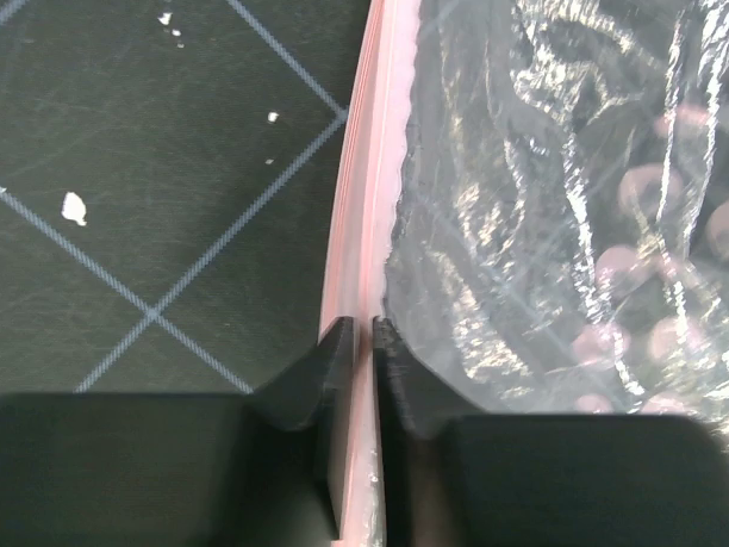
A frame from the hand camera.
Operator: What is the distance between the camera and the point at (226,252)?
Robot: 0.184 m.
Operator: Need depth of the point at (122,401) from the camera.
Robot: 0.035 m.
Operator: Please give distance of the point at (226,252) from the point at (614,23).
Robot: 0.192 m.
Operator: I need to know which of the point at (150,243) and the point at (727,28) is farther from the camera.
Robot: The point at (727,28).
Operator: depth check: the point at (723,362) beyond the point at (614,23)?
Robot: Yes.
